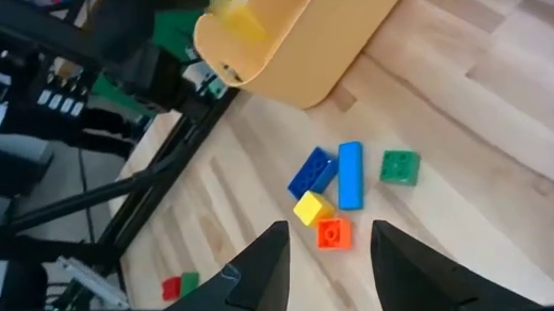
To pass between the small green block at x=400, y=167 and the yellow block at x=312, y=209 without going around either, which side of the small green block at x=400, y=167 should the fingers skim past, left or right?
left
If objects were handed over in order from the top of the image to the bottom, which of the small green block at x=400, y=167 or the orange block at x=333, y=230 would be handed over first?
the small green block
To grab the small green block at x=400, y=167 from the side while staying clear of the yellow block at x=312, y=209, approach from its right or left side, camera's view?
right
